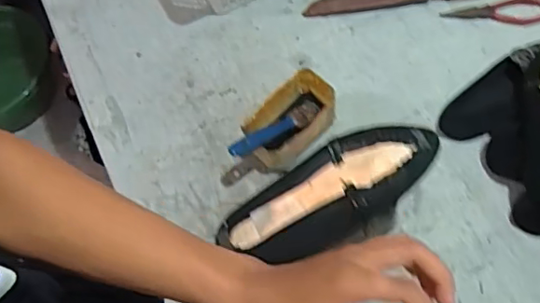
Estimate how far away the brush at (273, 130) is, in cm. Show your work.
Edge pixels: (230, 155), (318, 108)
True size parallel to the image plane ≈ 12.8 cm
Size in the image = √((318 − 230)² + (155 − 108)²) = 100 px
Focal length ≈ 560 px
Distance from the camera = focal length × true size / size in the image = 560 × 12.8 / 100 = 71.7 cm
